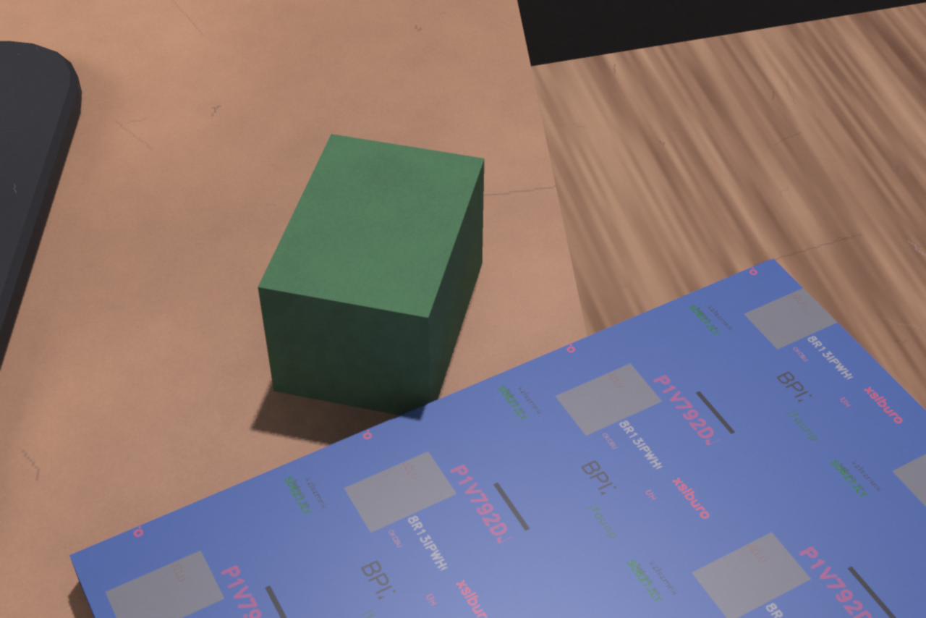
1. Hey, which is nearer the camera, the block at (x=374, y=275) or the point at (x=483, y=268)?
the block at (x=374, y=275)
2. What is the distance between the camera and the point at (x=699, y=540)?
30.6 centimetres
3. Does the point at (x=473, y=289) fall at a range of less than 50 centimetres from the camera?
yep
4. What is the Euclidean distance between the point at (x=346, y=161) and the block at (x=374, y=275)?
4.3 centimetres
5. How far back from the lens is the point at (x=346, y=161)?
35.3 centimetres
